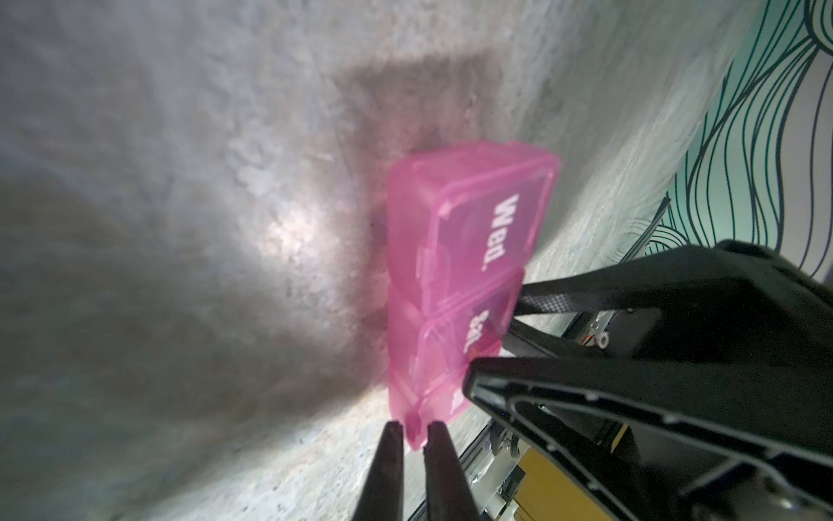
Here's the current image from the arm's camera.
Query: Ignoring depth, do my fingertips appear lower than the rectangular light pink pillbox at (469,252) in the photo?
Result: Yes.
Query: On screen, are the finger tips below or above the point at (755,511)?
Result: Above.
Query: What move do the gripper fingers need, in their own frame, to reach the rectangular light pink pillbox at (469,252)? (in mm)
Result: Right: 13 mm, up: 60 mm, back: 1 mm.
